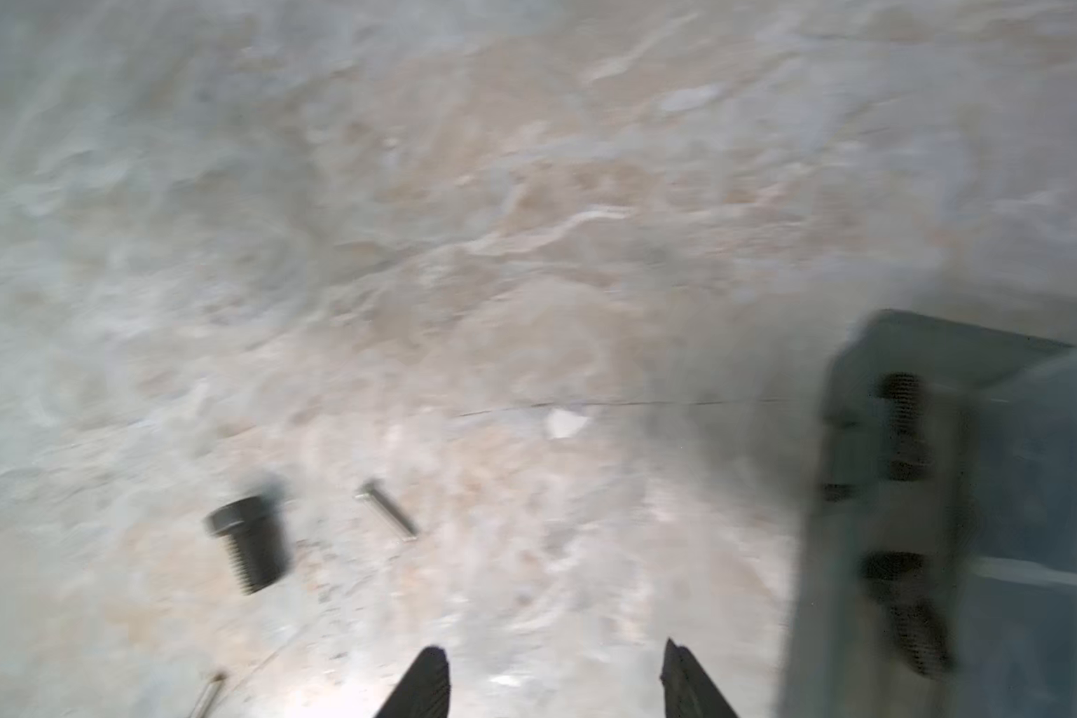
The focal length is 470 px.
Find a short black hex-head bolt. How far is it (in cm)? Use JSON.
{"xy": [244, 520], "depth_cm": 23.6}
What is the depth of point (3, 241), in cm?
29.4
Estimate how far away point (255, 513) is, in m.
0.239
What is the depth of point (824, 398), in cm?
22.1
